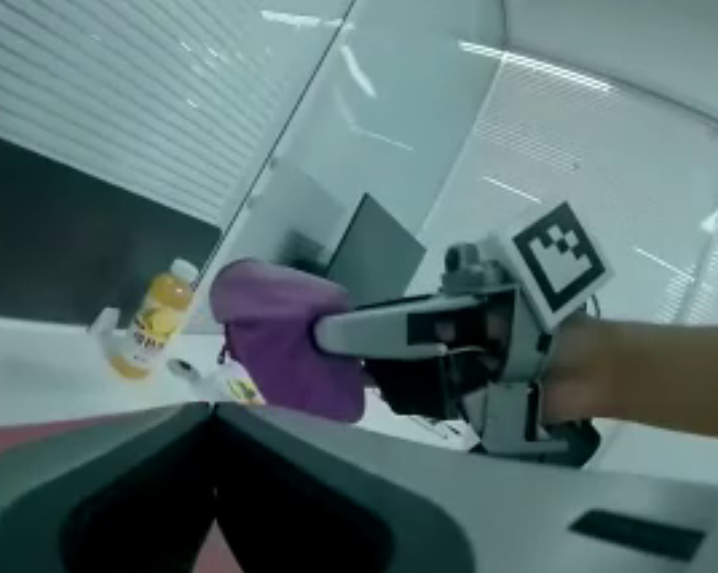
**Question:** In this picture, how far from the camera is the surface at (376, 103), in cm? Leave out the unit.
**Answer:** 104.4

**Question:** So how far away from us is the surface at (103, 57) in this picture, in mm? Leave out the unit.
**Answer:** 377

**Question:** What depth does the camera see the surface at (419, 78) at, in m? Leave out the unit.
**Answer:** 1.198

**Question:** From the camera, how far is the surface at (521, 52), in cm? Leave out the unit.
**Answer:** 187.9

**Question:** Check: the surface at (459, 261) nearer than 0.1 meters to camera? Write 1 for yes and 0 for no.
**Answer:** 0

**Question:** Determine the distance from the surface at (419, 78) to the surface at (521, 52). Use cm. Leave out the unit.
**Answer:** 106.0

